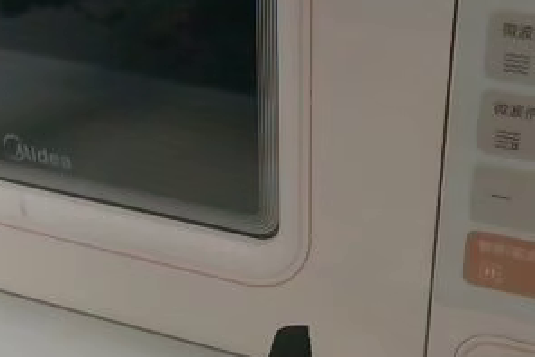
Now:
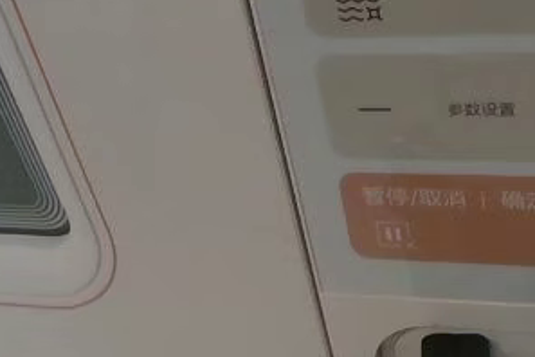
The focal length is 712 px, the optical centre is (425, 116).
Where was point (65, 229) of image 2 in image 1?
[271, 235]
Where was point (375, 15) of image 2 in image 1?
[515, 147]
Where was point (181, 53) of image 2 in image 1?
[397, 145]
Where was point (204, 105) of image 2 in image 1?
[400, 176]
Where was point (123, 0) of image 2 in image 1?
[374, 112]
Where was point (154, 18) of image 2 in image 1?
[388, 124]
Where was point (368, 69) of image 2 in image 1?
[502, 174]
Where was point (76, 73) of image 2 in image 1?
[329, 144]
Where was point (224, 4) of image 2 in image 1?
[432, 125]
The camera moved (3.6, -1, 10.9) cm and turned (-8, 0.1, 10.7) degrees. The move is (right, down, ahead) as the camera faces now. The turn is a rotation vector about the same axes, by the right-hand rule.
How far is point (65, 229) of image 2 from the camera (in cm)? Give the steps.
Match in image 1: (271, 235)
Lens distortion: small
With the camera's turn undone = (271, 235) rotated by (8, -0.1, -10.7) degrees = (287, 161)
Disparity in x = 287 - 65 = 222 px
Pixels from centre = 287 - 425 = -138 px
Depth = (focal length * move right - pixels from centre * move ahead) / disparity = (712 * 3.6 - (-138) * 10.9) / 222 = (2563.2 - (-1504.2)) / 222 = 4067.4 / 222 = 18.3 cm
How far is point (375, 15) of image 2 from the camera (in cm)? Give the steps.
Match in image 1: (515, 147)
Lens distortion: small
With the camera's turn undone = (515, 147) rotated by (8, -0.1, -10.7) degrees = (509, 31)
Disparity in x = 509 - 375 = 134 px
Pixels from centre = 509 - 425 = 84 px
Depth = (focal length * move right - pixels from centre * move ahead) / disparity = (712 * 3.6 - 84 * 10.9) / 134 = (2563.2 - 915.6) / 134 = 1647.6 / 134 = 12.3 cm
